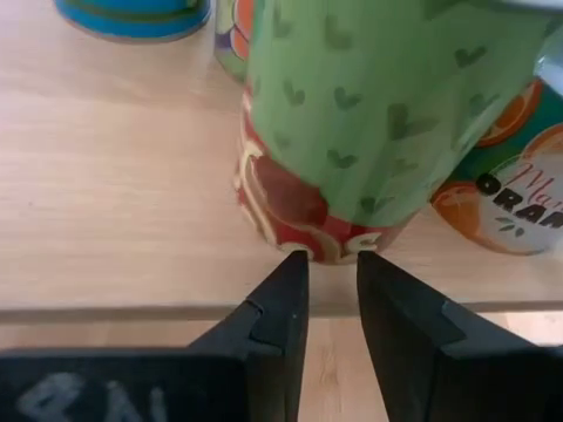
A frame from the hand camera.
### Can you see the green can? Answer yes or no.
yes

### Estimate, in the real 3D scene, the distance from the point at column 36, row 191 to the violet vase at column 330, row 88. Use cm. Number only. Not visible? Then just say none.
none

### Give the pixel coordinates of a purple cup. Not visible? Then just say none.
none

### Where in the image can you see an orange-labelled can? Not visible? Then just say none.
column 535, row 176

